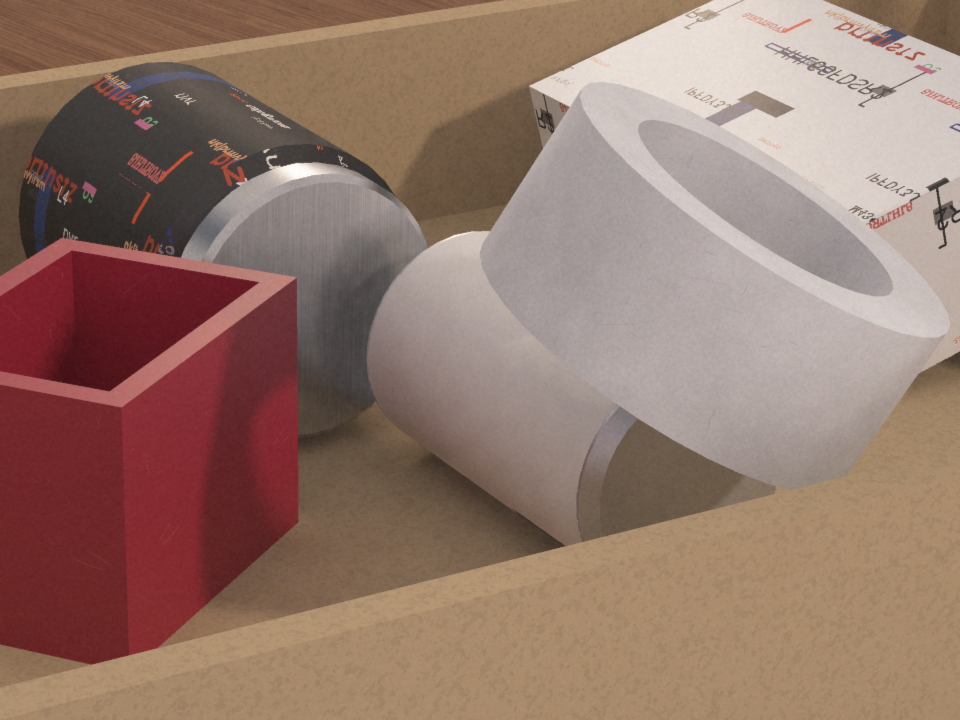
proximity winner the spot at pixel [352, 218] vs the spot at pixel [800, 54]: the spot at pixel [352, 218]
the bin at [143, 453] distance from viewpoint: 79.9 centimetres
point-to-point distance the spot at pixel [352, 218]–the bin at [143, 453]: 14.6 centimetres
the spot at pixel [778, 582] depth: 74.0 centimetres
